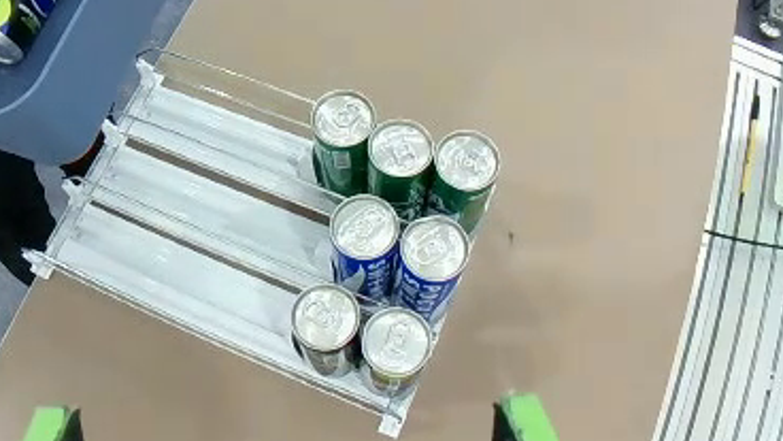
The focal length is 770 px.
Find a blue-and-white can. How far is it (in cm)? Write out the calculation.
Location: (364, 224)
Edges: (335, 249), (396, 249)
Apparent span = 396 − 335 = 61 px
Real span ≈ 4.6 cm
Depth = focal length × real span ÷ apparent span = 770 × 4.6 ÷ 61 = 58.1 cm
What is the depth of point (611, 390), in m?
0.634
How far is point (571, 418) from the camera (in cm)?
62.7
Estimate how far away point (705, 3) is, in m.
0.799
